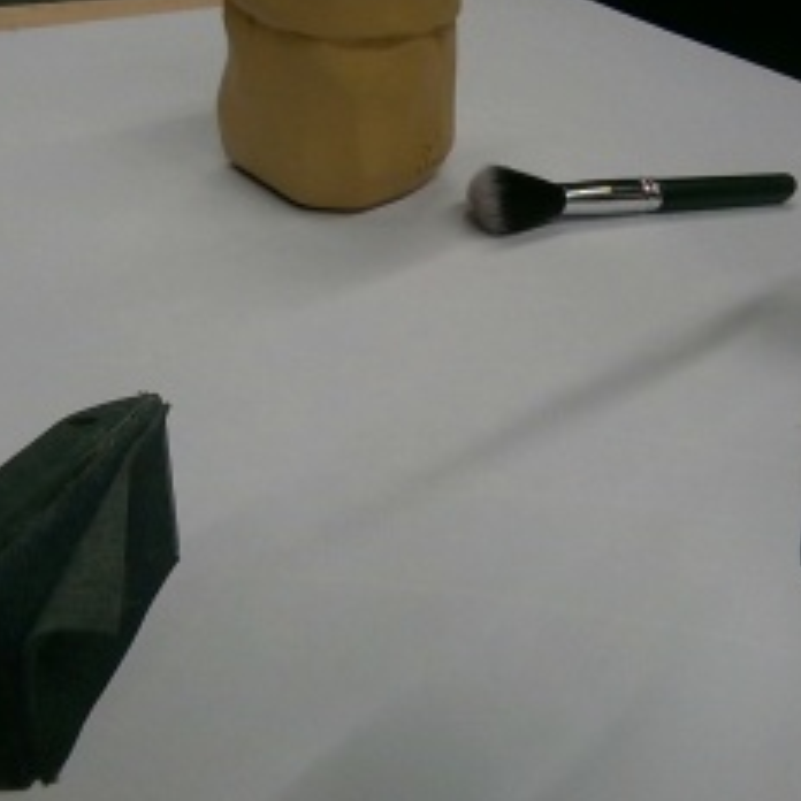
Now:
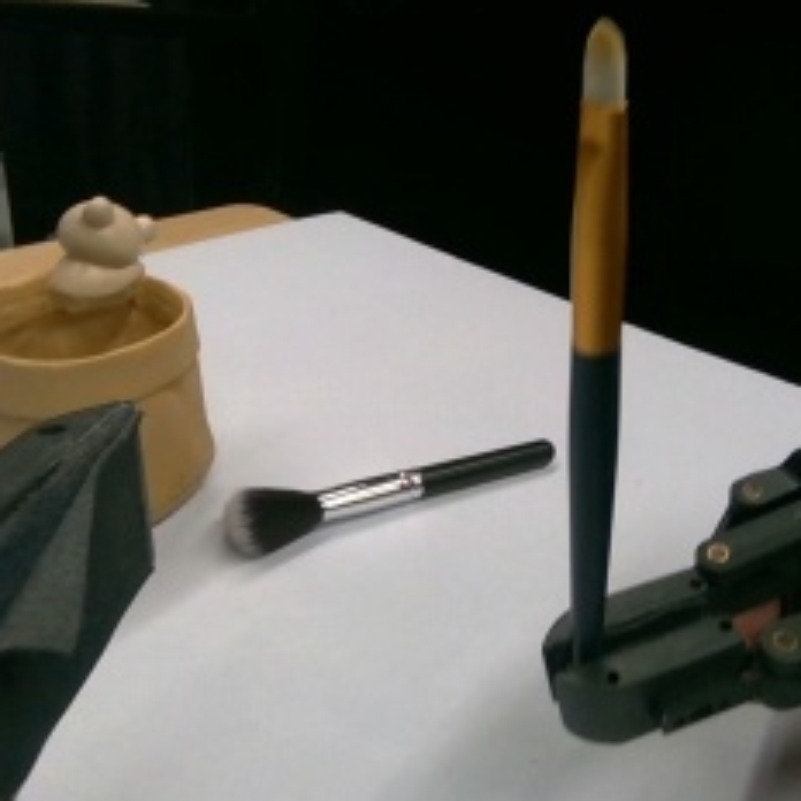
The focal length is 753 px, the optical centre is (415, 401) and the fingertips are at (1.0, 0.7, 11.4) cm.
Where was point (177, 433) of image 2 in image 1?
[431, 92]
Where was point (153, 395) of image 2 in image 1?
[421, 37]
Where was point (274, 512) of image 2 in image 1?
[521, 191]
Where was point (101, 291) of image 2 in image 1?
out of view
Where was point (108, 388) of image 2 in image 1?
[388, 11]
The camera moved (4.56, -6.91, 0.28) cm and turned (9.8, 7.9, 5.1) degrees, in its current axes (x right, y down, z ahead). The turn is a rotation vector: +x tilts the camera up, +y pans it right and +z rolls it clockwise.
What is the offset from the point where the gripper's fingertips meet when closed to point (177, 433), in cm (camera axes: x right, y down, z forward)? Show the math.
Match in image 1: (431, 92)
Lens distortion: small
Without the rotation = (431, 92) rotated by (-9.8, -7.9, -5.1) degrees = (308, 236)
Disparity in y = 236 - 433 = -197 px
Pixels from centre = 236 - 401 = -165 px
Depth = (focal length * move down - pixels from centre * move ahead) / disparity = (753 * (-6.91) - (-165) * 0.28) / (-197) = (-5203.23 - (-46.2)) / (-197) = -5157.03 / (-197) = 26.2 cm
Right of the camera = (x - centre x) * depth / focal length = (177 - 415) * 26.2 / 753 = -8.3 cm
Down from the camera = (y - centre y) * depth / focal length = (433 - 401) * 26.2 / 753 = 1.1 cm
Offset = (right, down, depth) - fingertips = (-8.3, 1.1, 26.2) - (1.0, 0.7, 11.4) = (-9.3, 0.4, 14.8) cm
If I closed now, would that point be between the fingertips? no
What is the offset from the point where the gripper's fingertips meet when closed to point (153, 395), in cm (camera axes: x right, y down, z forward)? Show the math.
Match in image 1: (421, 37)
Lens distortion: small
Without the rotation = (421, 37) rotated by (-9.8, -7.9, -5.1) degrees = (294, 187)
Disparity in y = 187 - 395 = -208 px
Pixels from centre = 187 - 401 = -214 px
Depth = (focal length * move down - pixels from centre * move ahead) / disparity = (753 * (-6.91) - (-214) * 0.28) / (-208) = (-5203.23 - (-59.92)) / (-208) = -5143.31 / (-208) = 24.7 cm
Right of the camera = (x - centre x) * depth / focal length = (153 - 415) * 24.7 / 753 = -8.6 cm
Down from the camera = (y - centre y) * depth / focal length = (395 - 401) * 24.7 / 753 = -0.2 cm
Offset = (right, down, depth) - fingertips = (-8.6, -0.2, 24.7) - (1.0, 0.7, 11.4) = (-9.6, -0.9, 13.3) cm
If I closed now, would that point be between the fingertips? no
